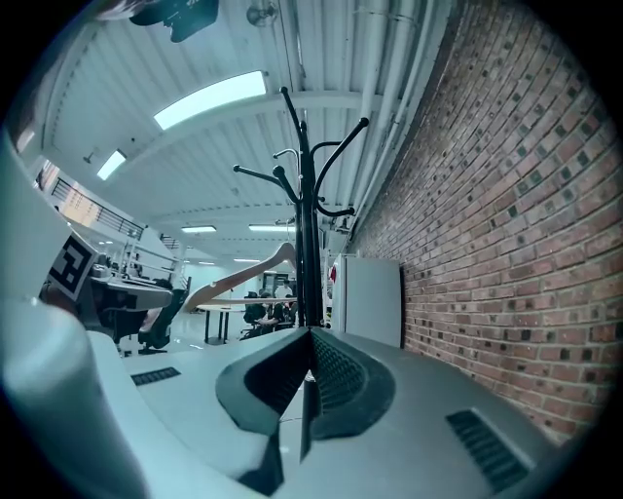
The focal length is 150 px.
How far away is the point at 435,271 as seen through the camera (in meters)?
0.813

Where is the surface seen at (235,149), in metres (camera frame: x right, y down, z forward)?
(-1.097, -1.424, 1.718)

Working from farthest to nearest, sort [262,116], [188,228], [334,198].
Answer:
[188,228], [334,198], [262,116]

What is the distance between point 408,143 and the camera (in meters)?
1.086

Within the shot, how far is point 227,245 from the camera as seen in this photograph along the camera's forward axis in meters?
4.314

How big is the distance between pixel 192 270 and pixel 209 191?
10.854 feet

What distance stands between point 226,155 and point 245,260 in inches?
132.05

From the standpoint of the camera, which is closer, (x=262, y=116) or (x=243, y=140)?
(x=262, y=116)

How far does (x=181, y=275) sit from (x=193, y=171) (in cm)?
386.2

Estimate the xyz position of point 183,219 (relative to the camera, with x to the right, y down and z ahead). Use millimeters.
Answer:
(-3510, -815, 3223)

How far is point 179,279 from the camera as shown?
12.972 ft

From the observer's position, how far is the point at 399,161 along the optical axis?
51.45 inches

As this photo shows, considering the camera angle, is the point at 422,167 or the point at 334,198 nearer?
the point at 422,167

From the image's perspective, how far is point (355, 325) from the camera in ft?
3.480

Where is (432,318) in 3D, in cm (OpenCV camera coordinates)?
(80.4, 45.8, 76.8)

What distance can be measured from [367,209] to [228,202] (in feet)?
9.553

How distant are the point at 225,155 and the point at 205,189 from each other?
3.634 ft

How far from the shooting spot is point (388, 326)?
104.5 cm

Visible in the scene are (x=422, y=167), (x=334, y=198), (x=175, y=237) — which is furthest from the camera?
(x=175, y=237)

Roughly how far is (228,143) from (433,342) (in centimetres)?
298.1

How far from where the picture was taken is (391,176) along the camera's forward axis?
60.19 inches

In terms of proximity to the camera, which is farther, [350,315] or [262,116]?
[262,116]

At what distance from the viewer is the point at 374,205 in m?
2.166
